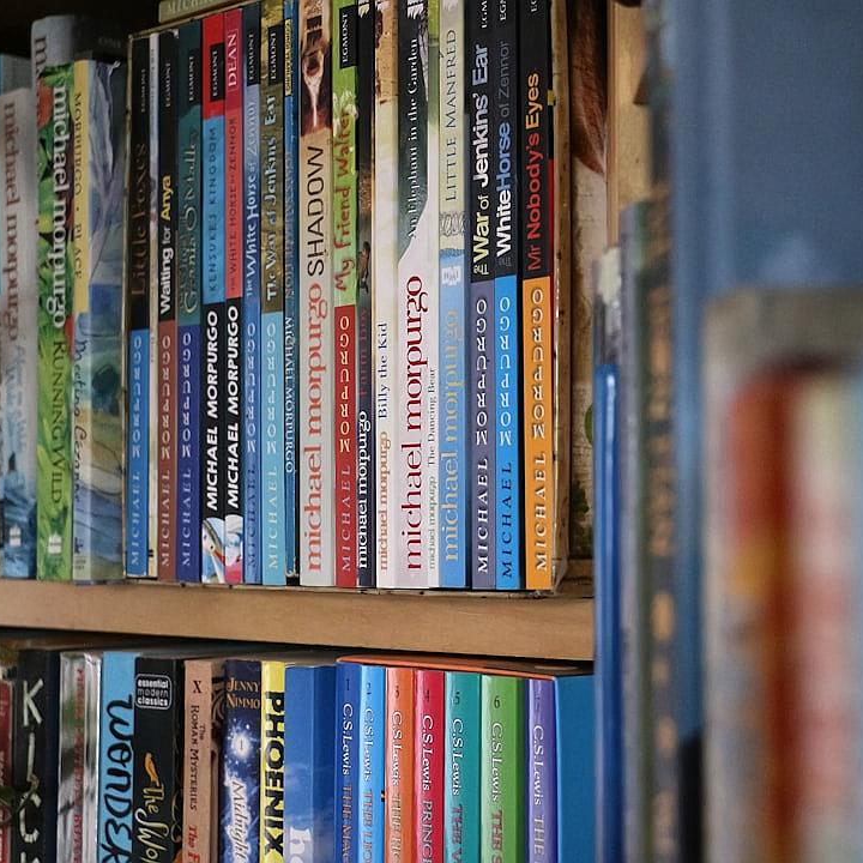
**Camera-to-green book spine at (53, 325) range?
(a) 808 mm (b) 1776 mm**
a

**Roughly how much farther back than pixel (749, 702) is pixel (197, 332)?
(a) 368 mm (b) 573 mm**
a

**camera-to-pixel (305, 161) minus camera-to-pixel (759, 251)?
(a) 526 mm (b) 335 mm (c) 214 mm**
b

